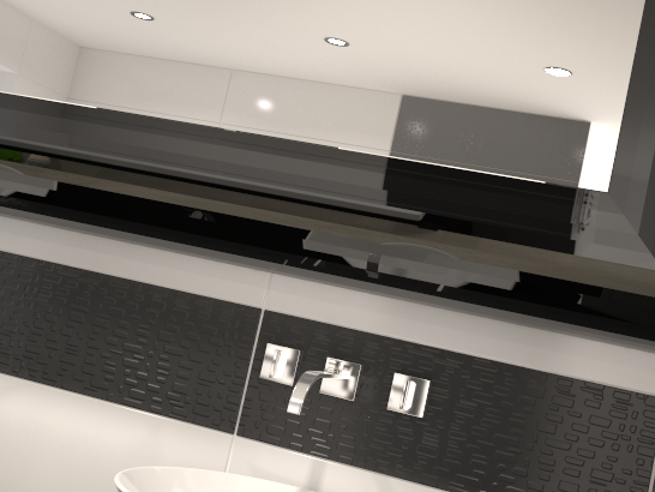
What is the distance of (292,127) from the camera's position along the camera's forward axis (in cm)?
208

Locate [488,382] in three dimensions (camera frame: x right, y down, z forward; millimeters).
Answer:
(327, 276, 2161)

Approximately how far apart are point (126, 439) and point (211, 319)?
33 centimetres

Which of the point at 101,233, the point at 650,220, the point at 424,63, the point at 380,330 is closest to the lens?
the point at 650,220

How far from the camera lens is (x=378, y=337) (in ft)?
7.35

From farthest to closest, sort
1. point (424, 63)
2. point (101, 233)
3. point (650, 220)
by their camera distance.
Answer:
point (101, 233) → point (424, 63) → point (650, 220)

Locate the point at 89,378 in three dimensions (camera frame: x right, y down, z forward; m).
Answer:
(-0.54, 0.30, 2.43)

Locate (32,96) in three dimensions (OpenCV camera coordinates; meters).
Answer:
(-0.63, -0.32, 2.27)

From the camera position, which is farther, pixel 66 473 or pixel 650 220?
pixel 66 473

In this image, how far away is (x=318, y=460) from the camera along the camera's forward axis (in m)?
2.25

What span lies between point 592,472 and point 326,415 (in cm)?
55

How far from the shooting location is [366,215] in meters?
2.03

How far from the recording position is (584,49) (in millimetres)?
1927

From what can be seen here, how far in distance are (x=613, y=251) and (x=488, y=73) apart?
1.32 feet

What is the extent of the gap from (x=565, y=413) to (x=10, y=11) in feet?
4.76

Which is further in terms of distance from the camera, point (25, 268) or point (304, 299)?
point (25, 268)

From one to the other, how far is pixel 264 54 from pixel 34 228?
2.56ft

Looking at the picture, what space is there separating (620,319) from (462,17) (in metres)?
0.64

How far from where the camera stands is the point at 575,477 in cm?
209

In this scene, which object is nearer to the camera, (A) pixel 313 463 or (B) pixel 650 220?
(B) pixel 650 220

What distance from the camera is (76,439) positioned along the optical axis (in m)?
2.42

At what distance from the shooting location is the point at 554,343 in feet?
6.99

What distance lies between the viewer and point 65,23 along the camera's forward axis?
89.3 inches
